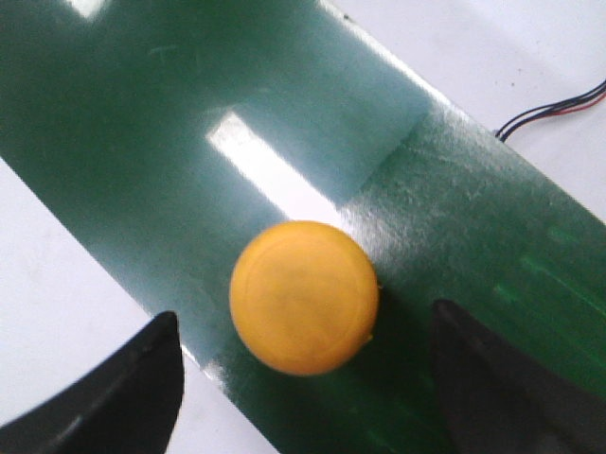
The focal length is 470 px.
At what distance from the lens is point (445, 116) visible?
0.187m

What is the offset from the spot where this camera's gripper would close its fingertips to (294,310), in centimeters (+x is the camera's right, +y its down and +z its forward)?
(-0.5, -0.4, 1.9)

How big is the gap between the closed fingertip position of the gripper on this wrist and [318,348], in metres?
0.018

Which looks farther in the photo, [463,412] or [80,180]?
[80,180]

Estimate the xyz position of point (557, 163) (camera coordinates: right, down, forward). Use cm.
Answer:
(13.6, -2.8, 24.9)

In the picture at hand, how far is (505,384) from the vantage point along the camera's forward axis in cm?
7.7

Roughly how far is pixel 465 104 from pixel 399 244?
0.116 meters

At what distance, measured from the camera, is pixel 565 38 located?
25.5cm

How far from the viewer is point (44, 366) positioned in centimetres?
27.3

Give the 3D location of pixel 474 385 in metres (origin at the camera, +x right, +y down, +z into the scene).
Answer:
(0.033, 0.032, 0.089)

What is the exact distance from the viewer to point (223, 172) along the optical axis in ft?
0.650

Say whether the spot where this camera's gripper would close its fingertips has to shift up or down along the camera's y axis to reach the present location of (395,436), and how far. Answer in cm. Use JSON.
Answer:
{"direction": "down", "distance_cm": 5.1}

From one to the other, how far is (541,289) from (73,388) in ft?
0.526

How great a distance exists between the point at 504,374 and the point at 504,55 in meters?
0.227

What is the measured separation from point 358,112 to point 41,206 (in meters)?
0.207

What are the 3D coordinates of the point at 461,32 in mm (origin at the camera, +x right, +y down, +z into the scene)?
(90, -103, 264)

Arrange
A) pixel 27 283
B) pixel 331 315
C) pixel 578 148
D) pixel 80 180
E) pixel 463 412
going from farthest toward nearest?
pixel 27 283 → pixel 578 148 → pixel 80 180 → pixel 331 315 → pixel 463 412

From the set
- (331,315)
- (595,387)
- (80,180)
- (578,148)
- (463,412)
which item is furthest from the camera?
(578,148)

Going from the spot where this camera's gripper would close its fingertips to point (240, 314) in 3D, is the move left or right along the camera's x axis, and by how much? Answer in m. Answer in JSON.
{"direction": "left", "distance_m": 0.021}

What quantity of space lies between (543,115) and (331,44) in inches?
4.65

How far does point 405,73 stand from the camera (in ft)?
0.628

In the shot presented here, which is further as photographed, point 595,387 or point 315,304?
point 595,387

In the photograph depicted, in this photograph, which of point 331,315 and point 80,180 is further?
point 80,180

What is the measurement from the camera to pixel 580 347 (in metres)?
0.171

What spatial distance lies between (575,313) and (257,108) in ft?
0.483

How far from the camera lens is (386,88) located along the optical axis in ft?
0.631

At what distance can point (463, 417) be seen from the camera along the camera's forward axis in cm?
9.5
